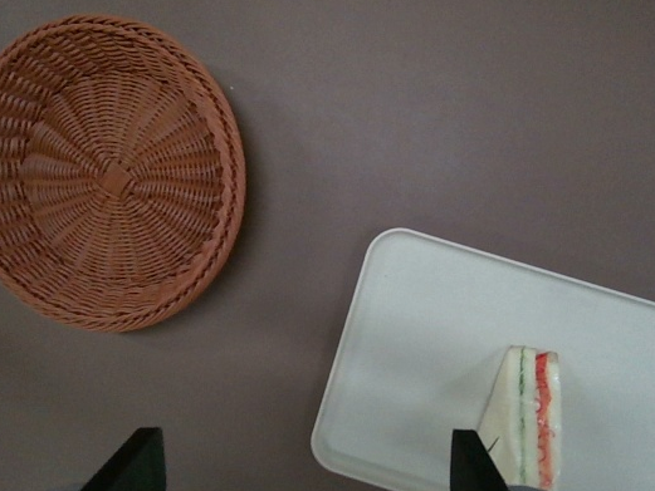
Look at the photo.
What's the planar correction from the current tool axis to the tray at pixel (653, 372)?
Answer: 314mm to the right and 91mm down
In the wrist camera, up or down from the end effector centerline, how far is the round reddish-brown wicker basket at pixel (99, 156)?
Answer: 121mm up
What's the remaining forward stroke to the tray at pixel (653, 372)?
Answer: ~300mm
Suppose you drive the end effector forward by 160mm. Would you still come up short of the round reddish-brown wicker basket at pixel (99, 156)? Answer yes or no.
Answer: Yes
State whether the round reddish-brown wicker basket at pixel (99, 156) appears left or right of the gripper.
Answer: Left
